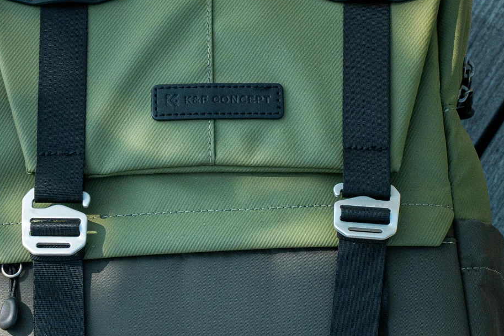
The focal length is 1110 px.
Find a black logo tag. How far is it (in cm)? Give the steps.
Pixel: (216, 101)
Edge pixels: (153, 103), (284, 100)
Span in pixels = √((284 - 153)² + (103 - 100)²) = 131 px
Physical span ≈ 6.5 cm
Distance from the camera = focal length × physical span / span in pixels = 1110 × 6.5 / 131 = 55.1 cm
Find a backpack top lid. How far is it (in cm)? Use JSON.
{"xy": [179, 37], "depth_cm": 55.8}
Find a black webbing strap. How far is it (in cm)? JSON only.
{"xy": [65, 293], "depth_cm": 54.6}
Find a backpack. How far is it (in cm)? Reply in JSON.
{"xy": [203, 296], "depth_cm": 55.3}
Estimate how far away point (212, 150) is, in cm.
55.0
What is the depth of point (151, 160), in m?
0.549
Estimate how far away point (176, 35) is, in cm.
55.8
